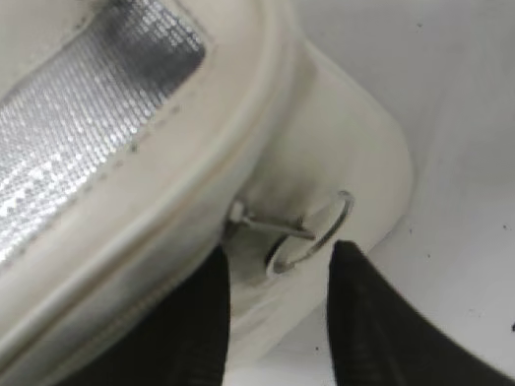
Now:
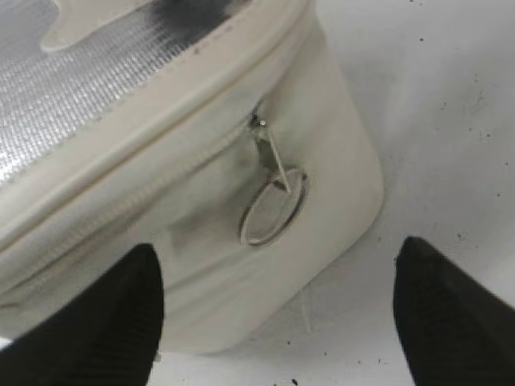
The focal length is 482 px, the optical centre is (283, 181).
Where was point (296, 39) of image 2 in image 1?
[272, 107]
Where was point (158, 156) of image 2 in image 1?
[107, 294]
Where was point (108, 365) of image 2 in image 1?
on the gripper
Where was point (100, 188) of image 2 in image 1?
[43, 345]
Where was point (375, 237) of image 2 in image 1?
[407, 231]
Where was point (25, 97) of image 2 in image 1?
out of view
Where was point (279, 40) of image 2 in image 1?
[245, 121]
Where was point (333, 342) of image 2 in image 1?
hidden
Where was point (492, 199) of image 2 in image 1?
out of view
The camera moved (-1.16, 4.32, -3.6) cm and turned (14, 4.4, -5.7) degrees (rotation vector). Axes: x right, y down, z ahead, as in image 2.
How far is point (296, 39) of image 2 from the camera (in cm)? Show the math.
Same point in image 1: (272, 107)
Lens distortion: small
Corrected for the turn = (272, 107) rotated by (-14, -4.4, 5.7) degrees = (236, 223)
Disparity in y = 223 - 39 = 184 px
Pixels from centre = 223 - 181 = 42 px
Depth = (focal length · move down - pixels from centre · move ahead) / disparity = (482 · 4.32 - 42 · (-3.6)) / 184 = (2082.24 - (-151.2)) / 184 = 2233.44 / 184 = 12.1 cm
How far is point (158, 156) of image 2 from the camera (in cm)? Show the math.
Same point in image 1: (107, 294)
Lens distortion: small
Corrected for the turn = (107, 294) rotated by (-14, -4.4, 5.7) degrees = (27, 412)
Disparity in y = 412 - 156 = 256 px
Pixels from centre = 412 - 181 = 231 px
Depth = (focal length · move down - pixels from centre · move ahead) / disparity = (482 · 4.32 - 231 · (-3.6)) / 256 = (2082.24 - (-831.6)) / 256 = 2913.84 / 256 = 11.4 cm
